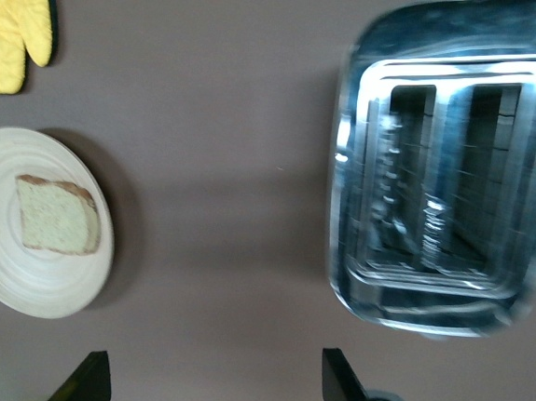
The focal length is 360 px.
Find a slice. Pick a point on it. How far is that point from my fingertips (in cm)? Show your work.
Where the fingertips would meet: at (216, 355), depth ≈ 16.4 cm
Slice: at (58, 209), depth ≈ 55.6 cm
Ahead = object depth - fingertip depth = 55.6 - 16.4 = 39.2 cm
Right of the fingertips ≈ -27.1 cm
Down from the fingertips ≈ -8.3 cm
Total distance = √(ahead² + right² + down²) = √(39.2² + (-27.1)² + (-8.3)²) = 48.4 cm
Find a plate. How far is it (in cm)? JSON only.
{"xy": [42, 283], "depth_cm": 60.0}
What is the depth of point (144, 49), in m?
0.48
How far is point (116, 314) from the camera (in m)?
0.60
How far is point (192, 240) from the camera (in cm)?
53.1
